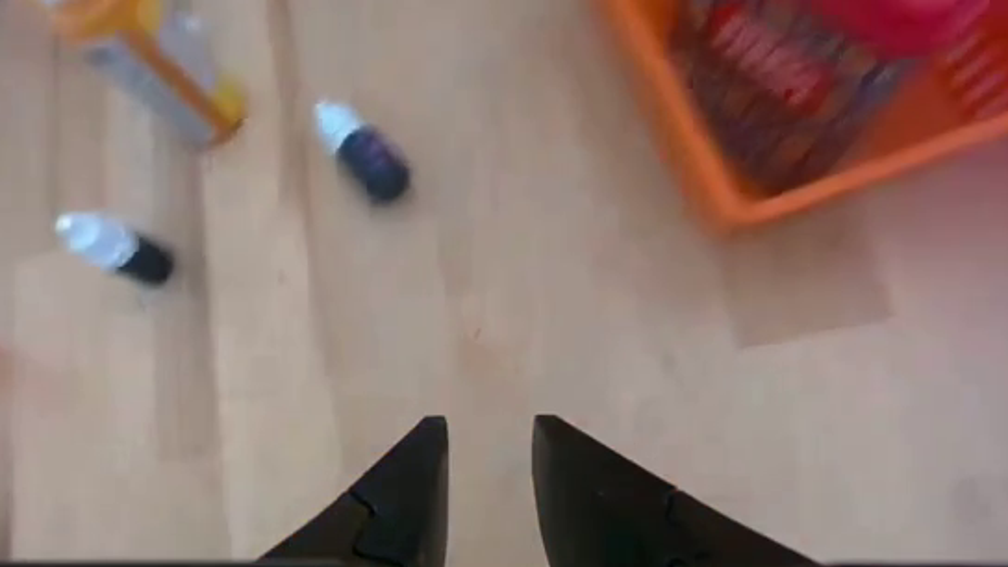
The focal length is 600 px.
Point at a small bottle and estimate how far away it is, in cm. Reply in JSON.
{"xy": [354, 141], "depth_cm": 22.1}
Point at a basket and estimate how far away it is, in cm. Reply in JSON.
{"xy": [934, 121], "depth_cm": 19.4}
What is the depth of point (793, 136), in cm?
17.2
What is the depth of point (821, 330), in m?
0.192
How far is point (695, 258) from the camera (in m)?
0.205
